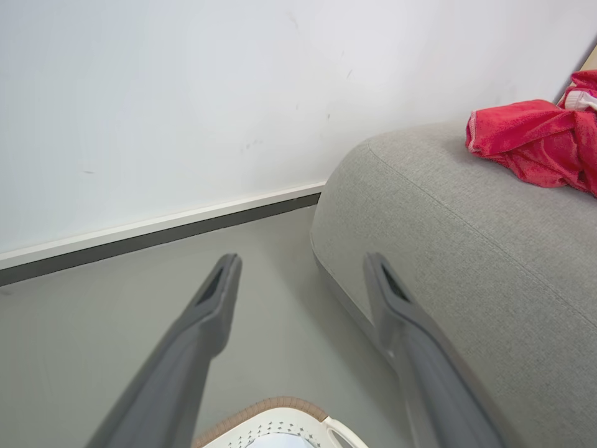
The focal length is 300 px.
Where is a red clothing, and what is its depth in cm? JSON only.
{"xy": [586, 144], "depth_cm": 32.8}
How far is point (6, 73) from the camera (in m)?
0.363
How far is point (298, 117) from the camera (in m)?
0.651
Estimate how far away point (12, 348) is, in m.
0.462
